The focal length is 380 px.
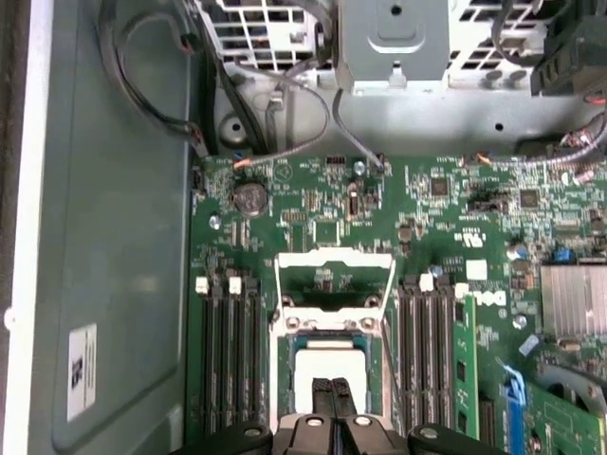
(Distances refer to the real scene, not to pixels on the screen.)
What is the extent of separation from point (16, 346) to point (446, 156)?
23.9cm

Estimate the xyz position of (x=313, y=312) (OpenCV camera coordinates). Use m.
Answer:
(0.006, 0.049, 0.228)

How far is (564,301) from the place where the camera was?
227 mm

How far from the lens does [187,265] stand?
0.797ft

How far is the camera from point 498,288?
0.238 metres

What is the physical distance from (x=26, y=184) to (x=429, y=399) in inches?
9.11

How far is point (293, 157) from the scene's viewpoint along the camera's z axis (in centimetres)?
24.9

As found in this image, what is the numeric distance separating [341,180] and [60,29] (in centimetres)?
16.6

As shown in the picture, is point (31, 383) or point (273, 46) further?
point (273, 46)

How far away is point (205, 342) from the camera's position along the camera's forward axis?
0.235 meters

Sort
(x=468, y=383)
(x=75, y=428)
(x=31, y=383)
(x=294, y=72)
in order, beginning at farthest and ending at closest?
(x=294, y=72) > (x=468, y=383) > (x=75, y=428) > (x=31, y=383)

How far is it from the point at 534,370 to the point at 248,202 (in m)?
0.209

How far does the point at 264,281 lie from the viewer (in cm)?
24.2

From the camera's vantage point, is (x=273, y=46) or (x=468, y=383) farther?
(x=273, y=46)

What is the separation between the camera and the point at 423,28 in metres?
0.170

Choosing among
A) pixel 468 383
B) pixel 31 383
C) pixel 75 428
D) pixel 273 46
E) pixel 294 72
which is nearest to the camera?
pixel 31 383

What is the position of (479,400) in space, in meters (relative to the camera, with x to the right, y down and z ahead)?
(0.106, 0.102, 0.224)

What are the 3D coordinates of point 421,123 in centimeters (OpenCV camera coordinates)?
(8.3, -7.7, 26.4)

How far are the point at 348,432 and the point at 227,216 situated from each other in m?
0.170

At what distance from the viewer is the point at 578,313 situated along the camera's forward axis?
226mm

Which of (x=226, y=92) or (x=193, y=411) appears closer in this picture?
(x=193, y=411)

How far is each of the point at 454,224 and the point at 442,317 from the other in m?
0.060

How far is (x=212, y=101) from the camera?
268 millimetres
